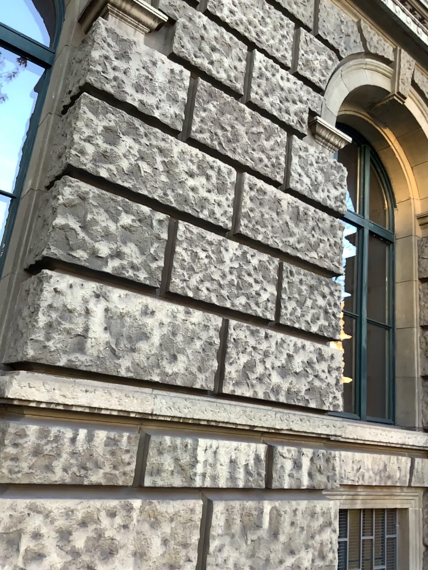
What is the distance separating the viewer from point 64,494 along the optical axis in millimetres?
2154

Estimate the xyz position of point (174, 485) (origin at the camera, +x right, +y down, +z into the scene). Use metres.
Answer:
(-0.21, 1.09, 2.51)

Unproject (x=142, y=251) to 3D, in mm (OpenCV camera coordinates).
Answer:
(-388, -150, 2613)

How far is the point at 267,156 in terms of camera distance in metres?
3.39

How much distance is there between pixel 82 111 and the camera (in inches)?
102

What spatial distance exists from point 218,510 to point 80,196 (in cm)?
186

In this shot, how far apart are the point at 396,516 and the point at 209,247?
307cm

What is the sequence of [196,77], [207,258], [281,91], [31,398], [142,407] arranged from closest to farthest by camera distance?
[31,398]
[142,407]
[207,258]
[196,77]
[281,91]

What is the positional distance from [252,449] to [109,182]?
175 cm

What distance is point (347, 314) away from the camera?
4668 millimetres

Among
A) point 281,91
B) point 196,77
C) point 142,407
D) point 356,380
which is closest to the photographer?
point 142,407

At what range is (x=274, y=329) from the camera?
3137 mm

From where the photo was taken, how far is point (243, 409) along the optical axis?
285 cm

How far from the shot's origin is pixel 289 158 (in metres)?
3.55

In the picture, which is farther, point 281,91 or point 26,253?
point 281,91

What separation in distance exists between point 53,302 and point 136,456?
87 cm

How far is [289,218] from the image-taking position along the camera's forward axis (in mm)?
3408

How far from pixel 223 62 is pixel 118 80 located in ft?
3.00

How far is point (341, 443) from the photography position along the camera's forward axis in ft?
11.4

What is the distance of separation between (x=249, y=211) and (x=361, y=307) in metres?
2.24

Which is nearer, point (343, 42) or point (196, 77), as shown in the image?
point (196, 77)

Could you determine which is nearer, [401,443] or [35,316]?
[35,316]

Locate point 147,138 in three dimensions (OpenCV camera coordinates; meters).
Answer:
(-0.39, -0.82, 2.78)
